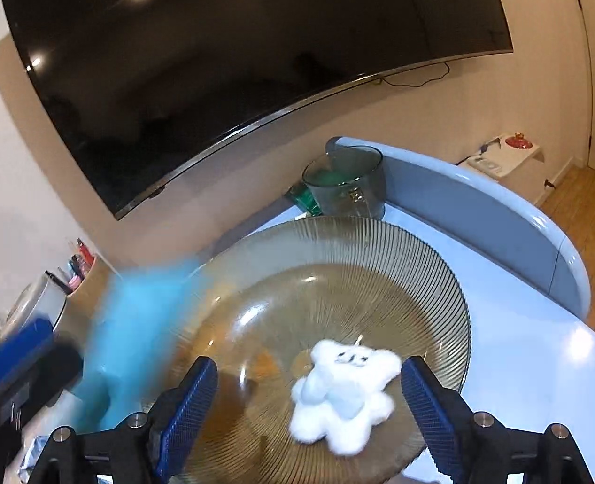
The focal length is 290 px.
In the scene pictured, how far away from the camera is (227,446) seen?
191 mm

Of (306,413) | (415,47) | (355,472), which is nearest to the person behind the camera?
(355,472)

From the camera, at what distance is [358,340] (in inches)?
9.77

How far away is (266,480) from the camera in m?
0.155

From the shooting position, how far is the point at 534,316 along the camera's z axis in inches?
7.71

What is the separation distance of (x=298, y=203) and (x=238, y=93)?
0.210 m

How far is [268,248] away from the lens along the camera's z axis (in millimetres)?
323

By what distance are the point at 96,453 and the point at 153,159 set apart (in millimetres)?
323

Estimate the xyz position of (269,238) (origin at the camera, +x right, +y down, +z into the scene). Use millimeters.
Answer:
(-31, -4, 323)

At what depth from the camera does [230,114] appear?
327 millimetres

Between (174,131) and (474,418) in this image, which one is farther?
(174,131)

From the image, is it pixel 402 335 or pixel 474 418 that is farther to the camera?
pixel 402 335

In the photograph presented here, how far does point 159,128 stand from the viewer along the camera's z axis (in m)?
0.295

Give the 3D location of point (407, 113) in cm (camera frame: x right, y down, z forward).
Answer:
(23.7, -29.3, 56.5)

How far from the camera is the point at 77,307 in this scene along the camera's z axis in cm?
32.9

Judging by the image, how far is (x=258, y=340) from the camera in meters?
0.286

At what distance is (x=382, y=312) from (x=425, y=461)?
14.3 centimetres

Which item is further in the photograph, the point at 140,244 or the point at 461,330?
the point at 140,244

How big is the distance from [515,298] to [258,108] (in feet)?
1.180

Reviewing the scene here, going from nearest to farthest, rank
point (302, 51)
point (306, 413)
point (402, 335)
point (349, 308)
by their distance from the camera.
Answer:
1. point (306, 413)
2. point (402, 335)
3. point (349, 308)
4. point (302, 51)

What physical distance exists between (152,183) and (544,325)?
1.460 feet

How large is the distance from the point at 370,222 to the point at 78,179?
41.7 cm

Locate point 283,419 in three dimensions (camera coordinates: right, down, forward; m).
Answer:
(-0.013, 0.148, 0.210)
